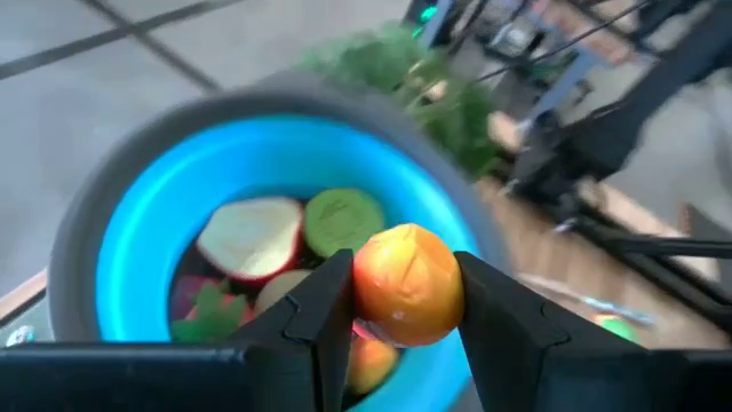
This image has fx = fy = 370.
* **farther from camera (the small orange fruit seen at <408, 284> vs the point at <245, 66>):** The point at <245, 66>.
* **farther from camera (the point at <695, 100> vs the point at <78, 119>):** The point at <695, 100>.
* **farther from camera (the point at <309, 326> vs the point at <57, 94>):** The point at <57, 94>.
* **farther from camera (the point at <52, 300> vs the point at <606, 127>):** The point at <606, 127>.
